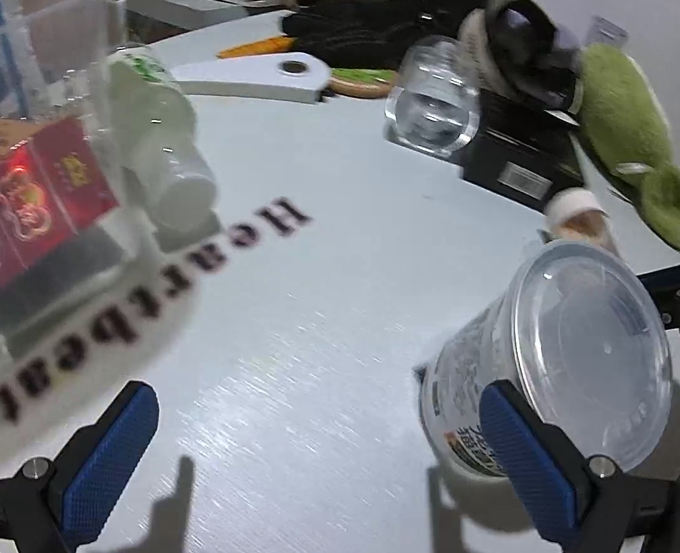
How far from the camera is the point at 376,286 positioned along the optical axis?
8.80 inches

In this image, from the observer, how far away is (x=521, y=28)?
14.34 inches

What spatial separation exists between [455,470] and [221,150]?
26.3 centimetres

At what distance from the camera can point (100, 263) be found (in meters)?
0.198

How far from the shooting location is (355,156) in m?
0.293

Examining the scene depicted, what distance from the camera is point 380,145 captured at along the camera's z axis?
308 millimetres

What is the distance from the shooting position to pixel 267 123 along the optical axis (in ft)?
0.994

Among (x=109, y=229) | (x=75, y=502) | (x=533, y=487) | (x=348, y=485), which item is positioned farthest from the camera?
(x=109, y=229)

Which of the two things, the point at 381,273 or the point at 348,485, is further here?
the point at 381,273

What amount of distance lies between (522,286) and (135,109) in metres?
0.237

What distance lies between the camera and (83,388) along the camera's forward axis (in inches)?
6.16

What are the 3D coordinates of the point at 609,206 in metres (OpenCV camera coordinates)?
(0.284, -0.072, 0.331)

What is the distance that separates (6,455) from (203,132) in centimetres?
26.8

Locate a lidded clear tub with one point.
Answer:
[561, 366]

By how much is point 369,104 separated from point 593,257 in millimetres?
278

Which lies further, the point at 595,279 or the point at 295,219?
the point at 295,219

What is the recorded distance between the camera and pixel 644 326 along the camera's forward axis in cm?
12.2

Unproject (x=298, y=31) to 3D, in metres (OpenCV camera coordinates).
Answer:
(-0.044, -0.279, 0.377)
